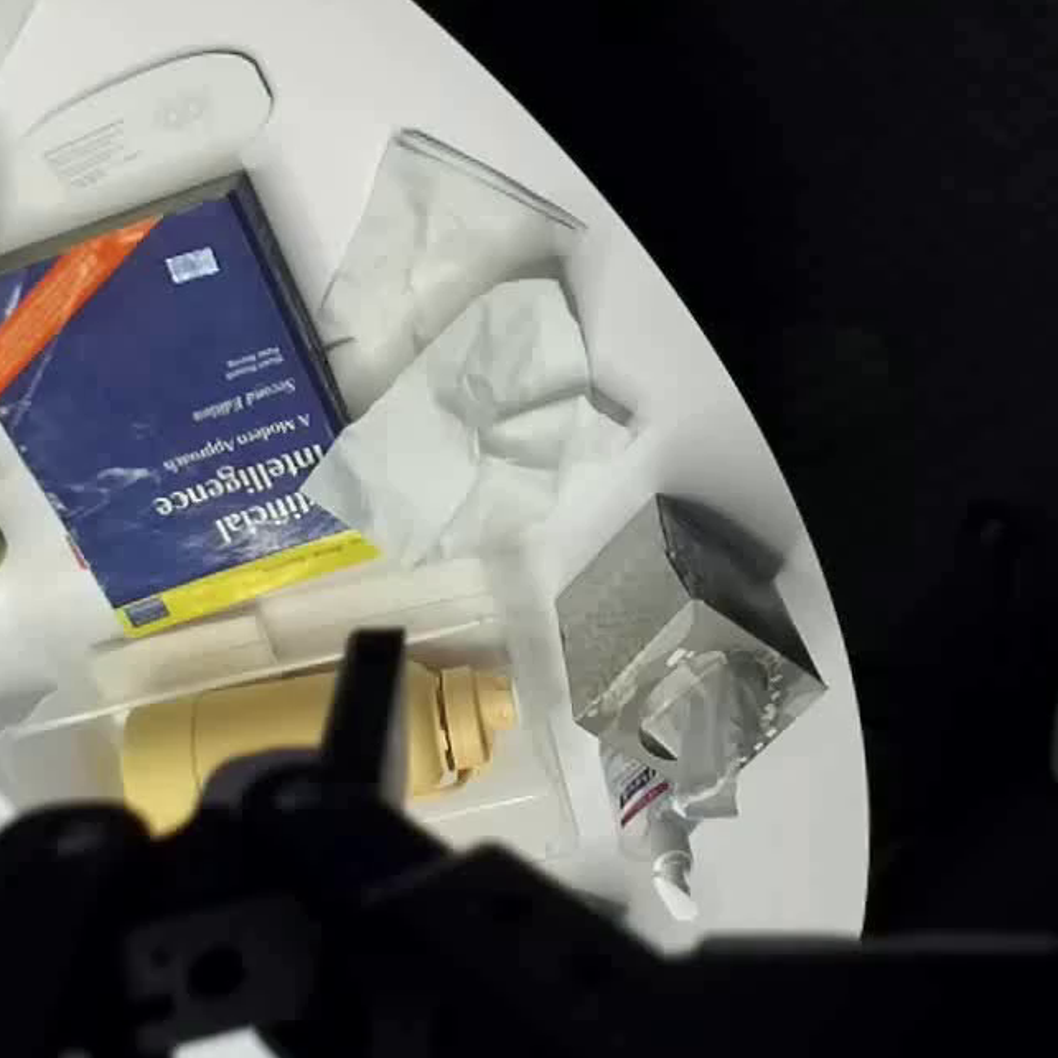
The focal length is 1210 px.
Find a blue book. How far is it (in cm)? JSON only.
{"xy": [131, 332], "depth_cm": 69.3}
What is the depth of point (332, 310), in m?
0.735
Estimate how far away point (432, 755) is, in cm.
82.3
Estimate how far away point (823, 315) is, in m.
1.746
